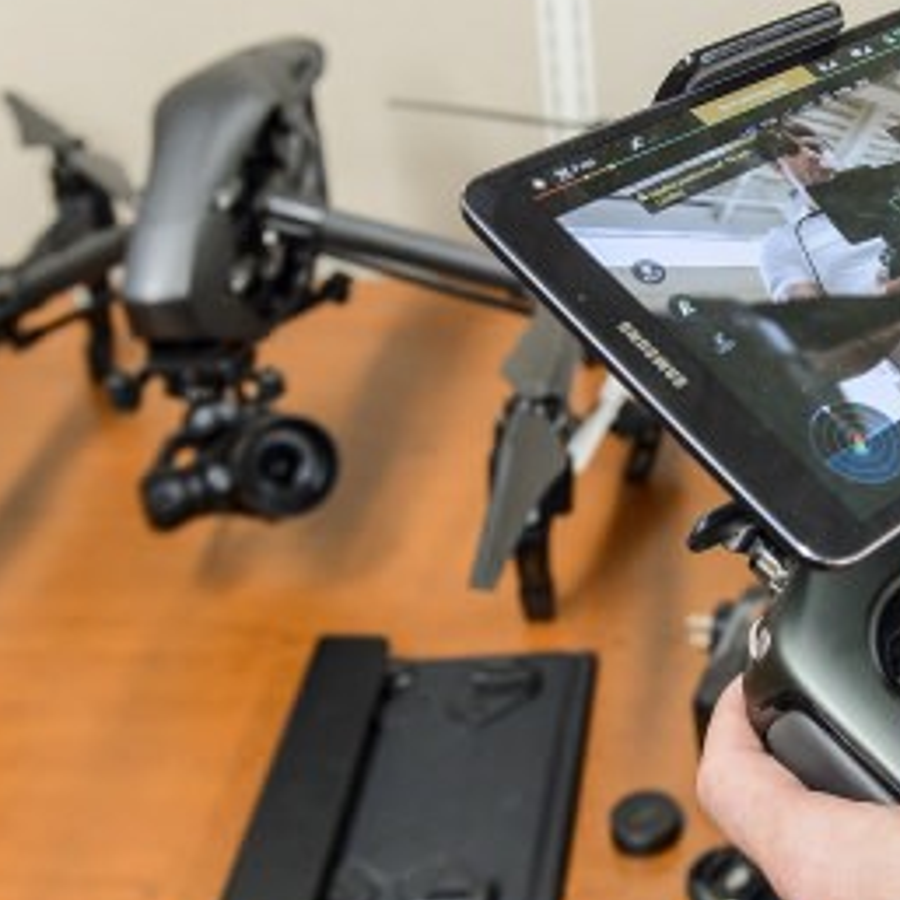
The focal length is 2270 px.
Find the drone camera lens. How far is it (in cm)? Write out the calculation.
Position in the image: (285, 467)
Edge pixels: (239, 492), (330, 442)
Size in pixels = sqrt((330 - 239)^2 + (492 - 442)^2) = 104 px
Physical size: about 4.2 cm
Depth = focal length * physical size / size in pixels = 2270 * 4.2 / 104 = 91.7 cm
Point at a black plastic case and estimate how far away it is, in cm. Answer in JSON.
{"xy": [407, 824], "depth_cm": 82.1}
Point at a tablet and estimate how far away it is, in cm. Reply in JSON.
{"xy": [870, 271], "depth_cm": 65.2}
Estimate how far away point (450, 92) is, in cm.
109.5
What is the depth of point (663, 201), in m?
0.645
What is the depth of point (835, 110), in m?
0.683
